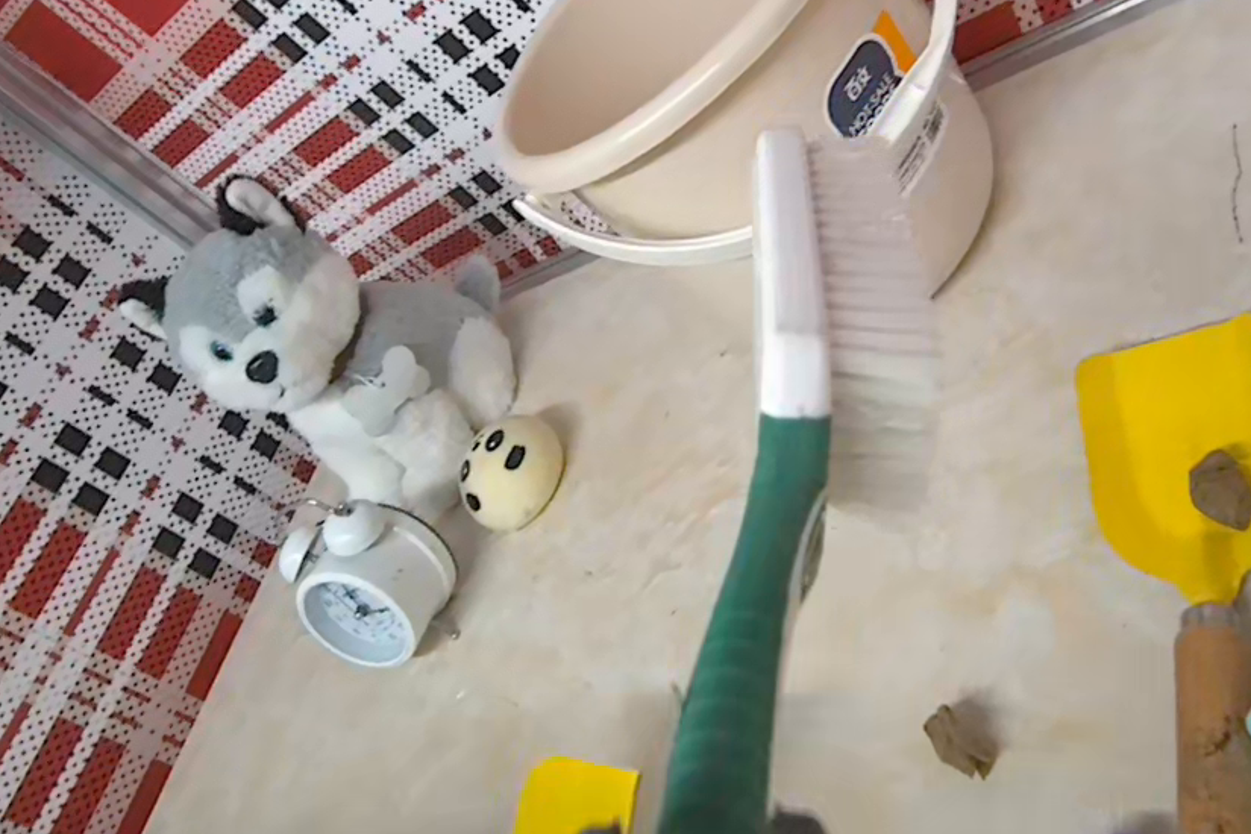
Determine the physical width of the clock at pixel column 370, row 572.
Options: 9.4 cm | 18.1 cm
9.4 cm
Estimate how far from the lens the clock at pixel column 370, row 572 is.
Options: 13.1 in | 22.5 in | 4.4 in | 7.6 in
22.5 in
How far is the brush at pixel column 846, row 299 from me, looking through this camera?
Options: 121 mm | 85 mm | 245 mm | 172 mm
172 mm
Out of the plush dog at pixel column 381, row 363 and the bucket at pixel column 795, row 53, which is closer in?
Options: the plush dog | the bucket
the bucket
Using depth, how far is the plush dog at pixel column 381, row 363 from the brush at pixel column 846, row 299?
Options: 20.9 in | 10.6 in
20.9 in
